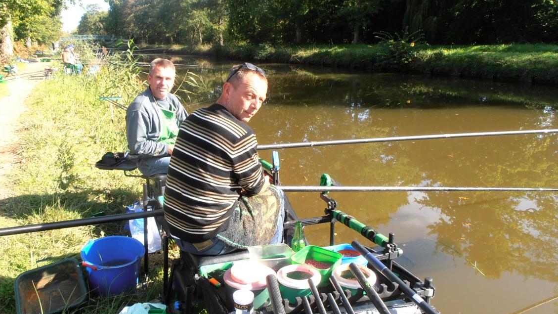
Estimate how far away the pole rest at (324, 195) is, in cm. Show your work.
Edge pixels: (326, 173), (329, 213)
Real size ≈ 30.0 cm
Size in the image = sqrt((329 - 326)^2 + (213 - 173)^2) = 40 px
Focal length ≈ 390 px
Distance = focal length * real size / size in the image = 390 * 30.0 / 40 = 292.5 cm
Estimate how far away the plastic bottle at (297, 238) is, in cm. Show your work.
Edge pixels: (295, 222), (300, 250)
Real size ≈ 17.9 cm
Size in the image = sqrt((300 - 295)^2 + (250 - 222)^2) = 28 px
Distance = focal length * real size / size in the image = 390 * 17.9 / 28 = 249.3 cm
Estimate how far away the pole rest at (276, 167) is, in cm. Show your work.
Edge pixels: (275, 150), (277, 185)
Real size ≈ 27.8 cm
Size in the image = sqrt((277 - 275)^2 + (185 - 150)^2) = 35 px
Distance = focal length * real size / size in the image = 390 * 27.8 / 35 = 309.8 cm
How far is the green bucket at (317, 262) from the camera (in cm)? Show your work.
Edge pixels: (292, 256), (327, 283)
Real size ≈ 22.7 cm
Size in the image = sqrt((327 - 292)^2 + (283 - 256)^2) = 44 px
Distance = focal length * real size / size in the image = 390 * 22.7 / 44 = 201.2 cm
